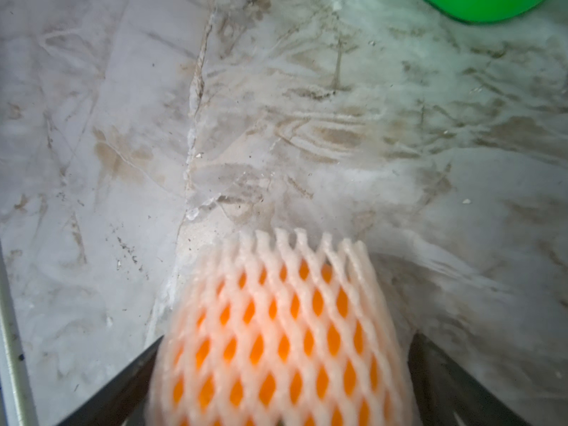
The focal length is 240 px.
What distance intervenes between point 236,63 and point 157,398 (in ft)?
0.567

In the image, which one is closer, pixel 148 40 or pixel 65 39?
pixel 148 40

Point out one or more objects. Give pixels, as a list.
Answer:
- foam net (289, 240)

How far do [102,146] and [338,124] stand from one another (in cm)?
16.6

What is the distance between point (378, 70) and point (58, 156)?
23.1 cm

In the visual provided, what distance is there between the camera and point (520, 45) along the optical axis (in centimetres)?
12.5

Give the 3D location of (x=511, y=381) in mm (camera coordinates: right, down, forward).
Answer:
(99, 68, 100)

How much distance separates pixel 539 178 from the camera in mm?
111

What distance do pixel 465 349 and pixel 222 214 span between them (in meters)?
0.138

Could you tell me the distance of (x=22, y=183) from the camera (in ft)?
0.612

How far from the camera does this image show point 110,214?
163 mm

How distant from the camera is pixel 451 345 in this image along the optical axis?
0.107 m

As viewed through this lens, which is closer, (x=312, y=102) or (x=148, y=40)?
(x=312, y=102)

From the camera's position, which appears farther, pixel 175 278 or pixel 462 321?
pixel 175 278

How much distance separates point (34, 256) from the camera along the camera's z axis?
0.171 meters

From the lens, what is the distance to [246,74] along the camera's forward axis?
0.525 feet

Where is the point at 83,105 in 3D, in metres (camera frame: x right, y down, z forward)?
(-0.152, -0.076, 0.188)

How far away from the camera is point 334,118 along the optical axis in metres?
0.140
